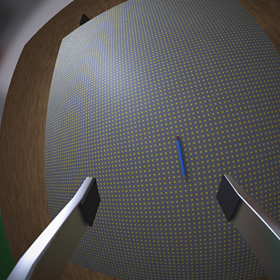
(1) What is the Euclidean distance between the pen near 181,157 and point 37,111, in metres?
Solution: In the real scene, the pen near 181,157 and point 37,111 are separated by 2.369 m, point to point.
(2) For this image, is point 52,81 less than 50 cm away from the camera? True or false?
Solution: false
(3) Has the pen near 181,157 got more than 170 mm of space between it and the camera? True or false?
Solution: true
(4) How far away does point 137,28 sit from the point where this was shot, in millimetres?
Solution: Relative to the camera, point 137,28 sits at a depth of 567 mm.
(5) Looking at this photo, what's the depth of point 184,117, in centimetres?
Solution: The distance from the camera to point 184,117 is 42.5 cm.
